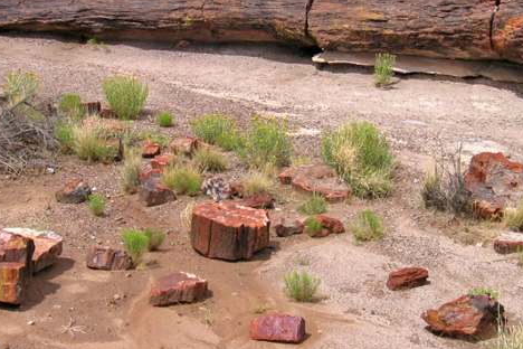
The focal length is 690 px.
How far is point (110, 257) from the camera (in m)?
5.383
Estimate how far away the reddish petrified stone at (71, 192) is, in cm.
662.1
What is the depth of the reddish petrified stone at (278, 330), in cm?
443.8
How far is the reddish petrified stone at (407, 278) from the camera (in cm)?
530.1
